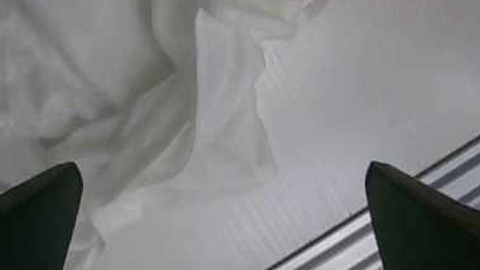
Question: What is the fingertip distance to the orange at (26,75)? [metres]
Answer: no orange visible

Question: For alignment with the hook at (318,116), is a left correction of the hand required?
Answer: not visible

